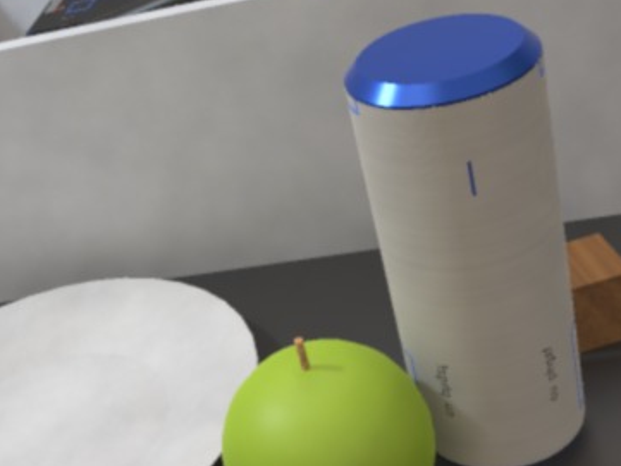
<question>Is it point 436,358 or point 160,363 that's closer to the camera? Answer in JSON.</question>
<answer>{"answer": "point 436,358"}</answer>
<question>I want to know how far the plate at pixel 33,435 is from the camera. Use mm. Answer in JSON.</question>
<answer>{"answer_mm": 397}</answer>
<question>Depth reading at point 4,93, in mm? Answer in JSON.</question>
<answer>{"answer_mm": 439}</answer>
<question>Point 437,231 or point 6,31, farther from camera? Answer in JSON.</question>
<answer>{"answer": "point 6,31"}</answer>
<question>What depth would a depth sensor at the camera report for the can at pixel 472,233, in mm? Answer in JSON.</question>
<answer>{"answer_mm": 287}</answer>
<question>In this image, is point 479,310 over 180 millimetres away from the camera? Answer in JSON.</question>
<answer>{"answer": true}</answer>
